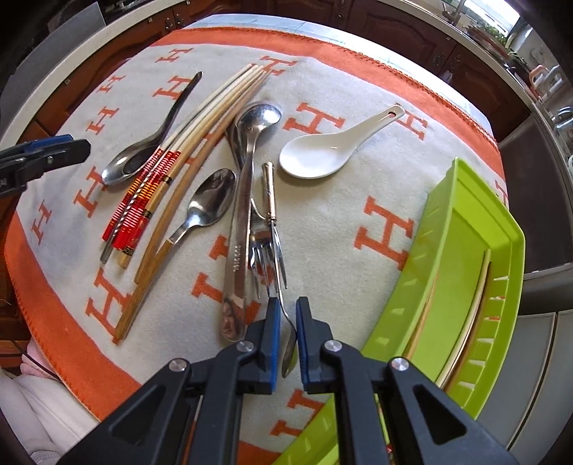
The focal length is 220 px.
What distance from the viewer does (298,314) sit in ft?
0.349

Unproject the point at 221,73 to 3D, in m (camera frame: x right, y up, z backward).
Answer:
(-0.076, 0.200, -0.186)

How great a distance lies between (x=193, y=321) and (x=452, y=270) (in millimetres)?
204

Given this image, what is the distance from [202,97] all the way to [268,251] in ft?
0.585

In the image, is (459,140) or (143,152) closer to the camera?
(143,152)

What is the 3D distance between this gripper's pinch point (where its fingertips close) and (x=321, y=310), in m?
0.022

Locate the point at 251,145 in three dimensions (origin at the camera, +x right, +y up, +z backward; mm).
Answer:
(-27, 76, -151)

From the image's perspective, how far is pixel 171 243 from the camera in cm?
12.8

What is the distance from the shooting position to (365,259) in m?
0.146

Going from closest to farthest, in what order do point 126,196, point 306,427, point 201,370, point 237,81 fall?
point 201,370, point 306,427, point 126,196, point 237,81

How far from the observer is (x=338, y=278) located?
0.141 m

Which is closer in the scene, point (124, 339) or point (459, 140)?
point (124, 339)

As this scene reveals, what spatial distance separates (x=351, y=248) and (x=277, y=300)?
0.211 ft

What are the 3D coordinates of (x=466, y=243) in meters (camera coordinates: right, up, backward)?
(0.169, 0.003, -0.155)

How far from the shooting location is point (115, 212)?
136 mm

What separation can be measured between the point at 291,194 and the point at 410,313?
10.9cm

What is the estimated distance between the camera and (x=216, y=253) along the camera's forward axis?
5.48 inches

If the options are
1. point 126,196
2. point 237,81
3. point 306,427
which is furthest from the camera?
point 237,81

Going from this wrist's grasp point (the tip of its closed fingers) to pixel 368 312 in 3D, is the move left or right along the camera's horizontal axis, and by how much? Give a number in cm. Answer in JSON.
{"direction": "right", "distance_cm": 5.4}

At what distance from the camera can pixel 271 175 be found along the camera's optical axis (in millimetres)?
153

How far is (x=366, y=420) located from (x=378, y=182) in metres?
0.164

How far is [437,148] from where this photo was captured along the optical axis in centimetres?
18.2

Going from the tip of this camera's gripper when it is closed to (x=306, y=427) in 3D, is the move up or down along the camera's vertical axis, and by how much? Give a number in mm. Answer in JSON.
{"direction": "down", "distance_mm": 88}

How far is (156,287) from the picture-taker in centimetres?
13.0

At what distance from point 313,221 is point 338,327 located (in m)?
0.073

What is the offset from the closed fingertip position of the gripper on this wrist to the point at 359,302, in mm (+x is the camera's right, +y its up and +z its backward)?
(47, -1, -9)

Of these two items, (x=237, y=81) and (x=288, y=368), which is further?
(x=237, y=81)
